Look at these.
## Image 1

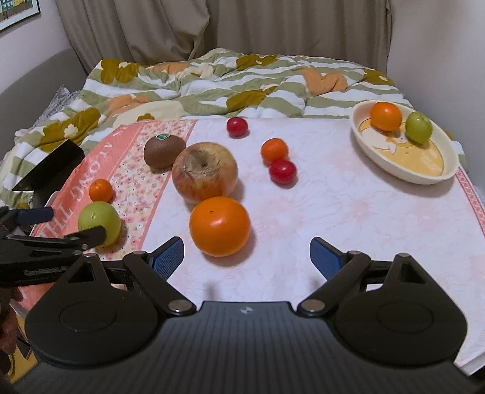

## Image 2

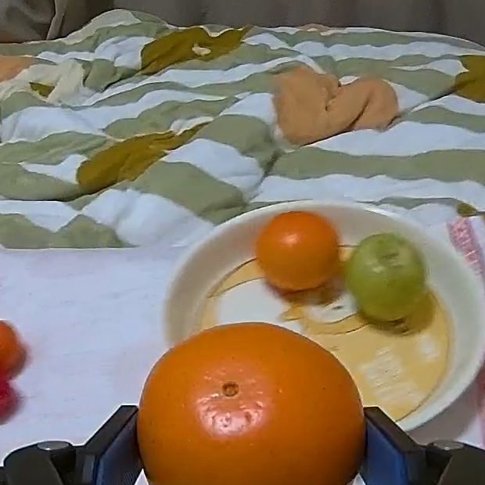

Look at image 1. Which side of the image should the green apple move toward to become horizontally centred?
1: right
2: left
2

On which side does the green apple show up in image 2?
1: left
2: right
2

